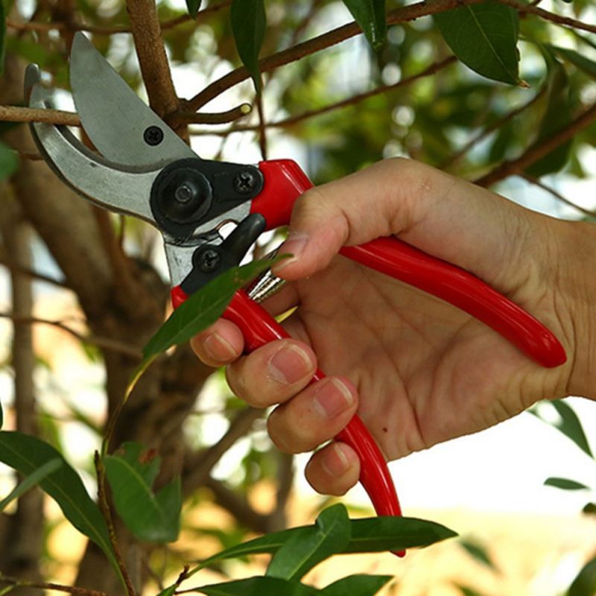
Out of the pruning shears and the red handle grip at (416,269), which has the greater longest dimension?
the pruning shears
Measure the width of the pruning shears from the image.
approximately 6.2 centimetres
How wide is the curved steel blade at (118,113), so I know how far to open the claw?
approximately 2.1 centimetres
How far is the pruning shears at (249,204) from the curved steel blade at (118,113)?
approximately 5.6 centimetres
